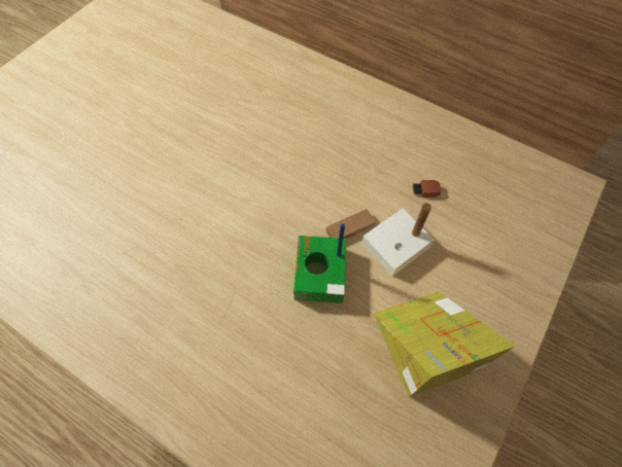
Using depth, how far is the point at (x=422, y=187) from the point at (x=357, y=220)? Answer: 9.5 cm
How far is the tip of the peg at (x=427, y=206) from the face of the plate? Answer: 5.7 cm
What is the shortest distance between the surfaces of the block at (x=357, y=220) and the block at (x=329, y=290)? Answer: 0.4 cm
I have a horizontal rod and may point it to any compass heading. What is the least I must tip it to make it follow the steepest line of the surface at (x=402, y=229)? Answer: 0 degrees
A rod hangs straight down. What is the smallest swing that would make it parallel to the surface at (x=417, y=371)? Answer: 0 degrees
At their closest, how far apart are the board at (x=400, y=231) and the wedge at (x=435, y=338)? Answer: 3.3 cm
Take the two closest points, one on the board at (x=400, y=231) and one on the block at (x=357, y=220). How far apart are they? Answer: 0.9 cm
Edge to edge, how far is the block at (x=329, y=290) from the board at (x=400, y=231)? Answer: 2.2 cm
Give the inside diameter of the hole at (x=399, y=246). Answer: 1.0 cm
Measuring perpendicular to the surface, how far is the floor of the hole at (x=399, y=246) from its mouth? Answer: 0.5 cm
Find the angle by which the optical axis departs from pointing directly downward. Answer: 29 degrees
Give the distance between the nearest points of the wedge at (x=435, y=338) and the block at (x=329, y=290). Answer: 3.5 cm
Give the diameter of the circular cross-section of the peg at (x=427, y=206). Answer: 0.9 cm
